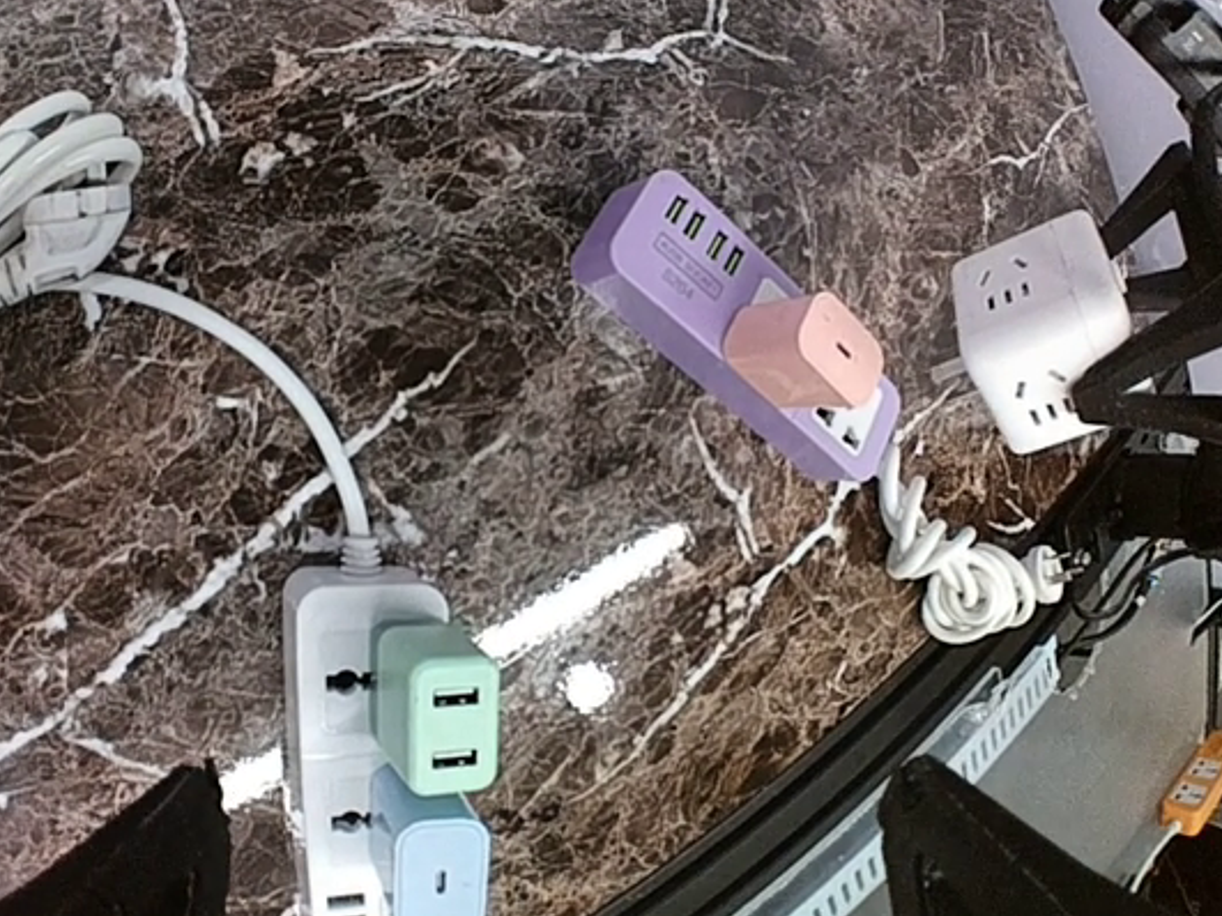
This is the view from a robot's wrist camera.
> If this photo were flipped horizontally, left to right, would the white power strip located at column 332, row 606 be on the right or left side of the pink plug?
right
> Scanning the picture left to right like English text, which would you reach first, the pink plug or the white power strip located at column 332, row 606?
the white power strip
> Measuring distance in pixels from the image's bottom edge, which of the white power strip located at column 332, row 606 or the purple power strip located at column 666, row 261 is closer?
the white power strip
